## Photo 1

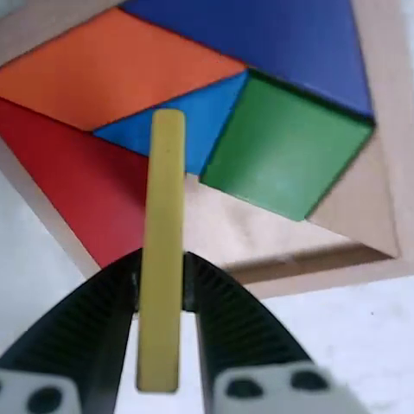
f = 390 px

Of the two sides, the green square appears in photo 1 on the right.
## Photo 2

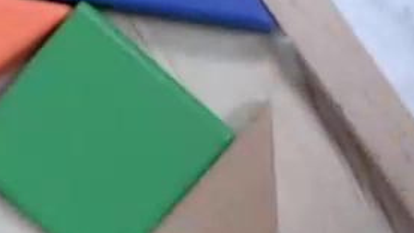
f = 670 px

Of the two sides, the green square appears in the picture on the left.
